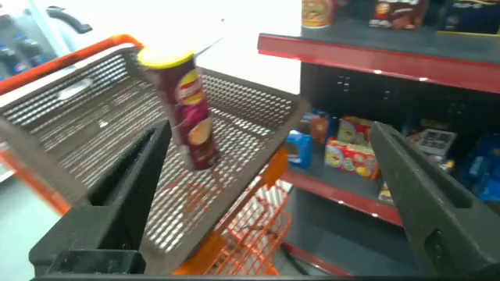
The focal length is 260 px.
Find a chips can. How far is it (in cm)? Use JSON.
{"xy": [187, 109], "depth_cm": 32.5}
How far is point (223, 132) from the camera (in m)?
0.48
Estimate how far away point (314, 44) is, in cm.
47.7
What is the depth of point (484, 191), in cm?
54.4
